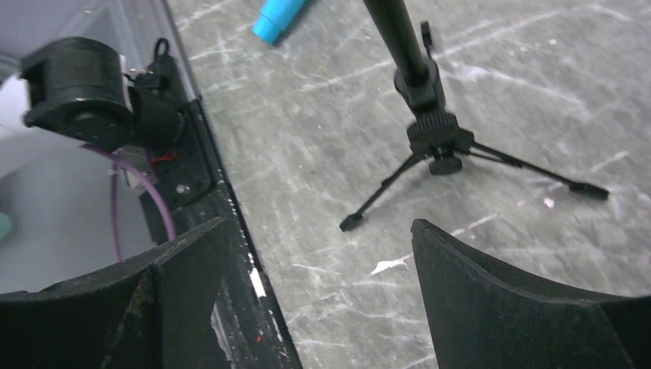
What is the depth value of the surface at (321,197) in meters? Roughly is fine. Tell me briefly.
The camera is 0.33 meters from the surface at (321,197).

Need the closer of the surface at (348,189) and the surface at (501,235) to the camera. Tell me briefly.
The surface at (501,235), by the look of it.

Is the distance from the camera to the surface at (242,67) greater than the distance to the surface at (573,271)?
Yes.

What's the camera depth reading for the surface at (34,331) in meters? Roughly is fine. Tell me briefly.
0.05 meters from the camera.

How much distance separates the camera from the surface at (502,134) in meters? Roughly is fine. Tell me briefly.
The surface at (502,134) sits about 0.27 meters away.

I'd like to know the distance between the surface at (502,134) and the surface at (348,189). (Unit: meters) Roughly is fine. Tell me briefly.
Roughly 0.14 meters in a straight line.

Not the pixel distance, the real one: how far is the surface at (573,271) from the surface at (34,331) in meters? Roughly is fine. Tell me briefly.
roughly 0.29 meters

